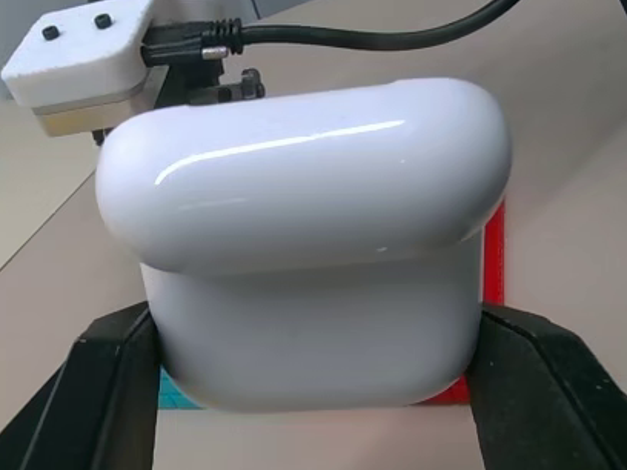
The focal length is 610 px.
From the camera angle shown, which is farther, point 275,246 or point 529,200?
point 529,200

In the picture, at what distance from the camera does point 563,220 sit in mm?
237

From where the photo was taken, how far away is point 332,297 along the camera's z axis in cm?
8.5

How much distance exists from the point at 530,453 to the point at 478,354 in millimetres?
19

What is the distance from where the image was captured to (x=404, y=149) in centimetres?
7.0

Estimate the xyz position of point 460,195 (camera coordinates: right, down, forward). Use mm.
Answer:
(16, -4, 70)

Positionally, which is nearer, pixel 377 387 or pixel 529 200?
pixel 377 387

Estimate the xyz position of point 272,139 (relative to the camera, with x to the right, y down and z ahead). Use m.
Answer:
(-0.005, -0.011, 0.072)

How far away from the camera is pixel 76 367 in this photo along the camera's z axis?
7.1cm

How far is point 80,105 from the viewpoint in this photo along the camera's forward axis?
182 mm

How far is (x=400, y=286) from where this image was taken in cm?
8.4

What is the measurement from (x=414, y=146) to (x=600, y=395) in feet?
0.113

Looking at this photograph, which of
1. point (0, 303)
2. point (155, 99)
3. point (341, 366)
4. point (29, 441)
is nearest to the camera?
point (29, 441)

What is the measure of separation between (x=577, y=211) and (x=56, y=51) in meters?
0.191

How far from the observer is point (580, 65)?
13.86 inches

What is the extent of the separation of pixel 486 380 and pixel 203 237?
0.154 ft

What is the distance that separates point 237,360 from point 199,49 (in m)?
0.128

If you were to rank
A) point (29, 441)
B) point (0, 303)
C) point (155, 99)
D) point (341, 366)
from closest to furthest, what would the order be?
1. point (29, 441)
2. point (341, 366)
3. point (155, 99)
4. point (0, 303)

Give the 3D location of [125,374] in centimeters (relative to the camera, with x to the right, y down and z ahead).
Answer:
(-2.3, 1.7, 7.2)

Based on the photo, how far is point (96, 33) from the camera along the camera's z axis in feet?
0.616

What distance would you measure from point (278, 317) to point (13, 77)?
0.136 m

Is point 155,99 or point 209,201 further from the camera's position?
point 155,99

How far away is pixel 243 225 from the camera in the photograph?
71 mm
